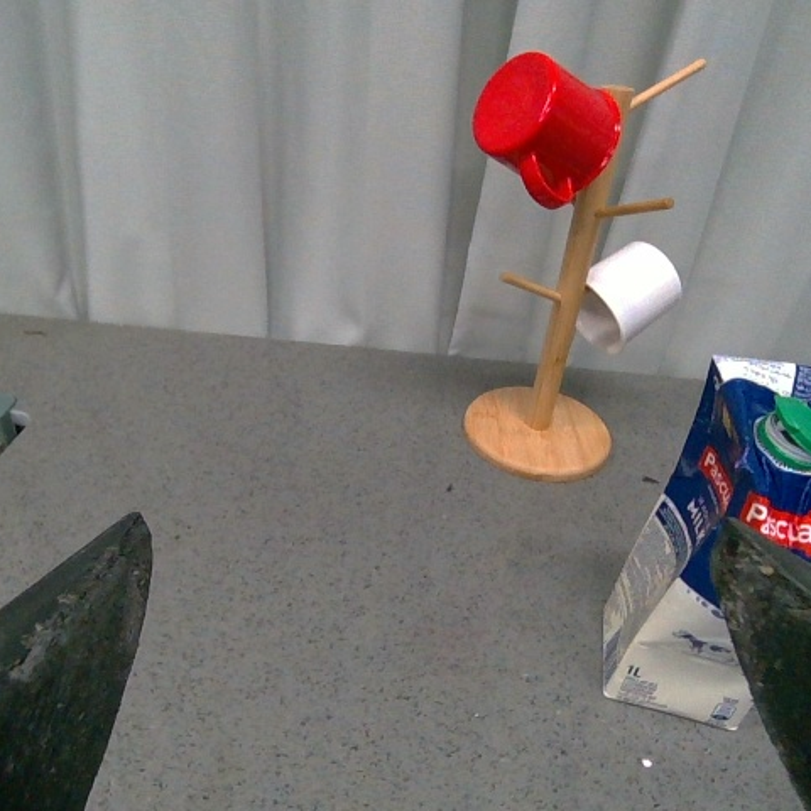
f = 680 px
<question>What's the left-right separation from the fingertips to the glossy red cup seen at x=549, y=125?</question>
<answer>right 10.2 cm</answer>
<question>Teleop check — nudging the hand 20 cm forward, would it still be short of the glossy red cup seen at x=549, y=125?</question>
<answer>yes</answer>
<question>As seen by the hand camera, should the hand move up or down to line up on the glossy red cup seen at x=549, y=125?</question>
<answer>up</answer>
